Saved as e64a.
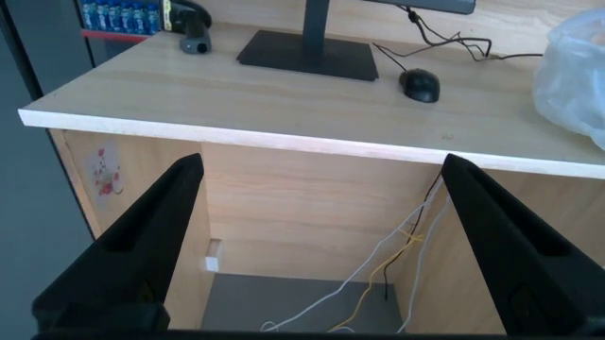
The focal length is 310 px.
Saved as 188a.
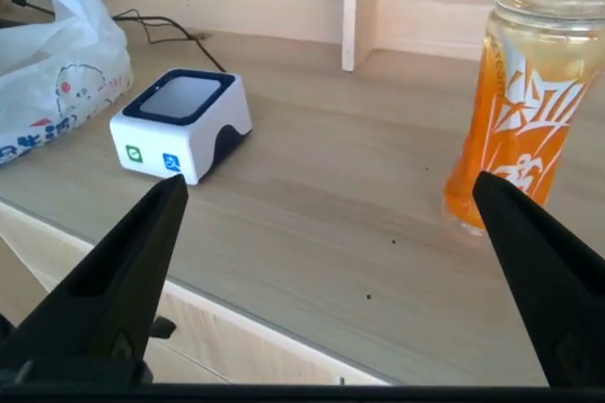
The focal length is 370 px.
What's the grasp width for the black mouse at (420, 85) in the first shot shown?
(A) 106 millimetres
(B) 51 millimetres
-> B
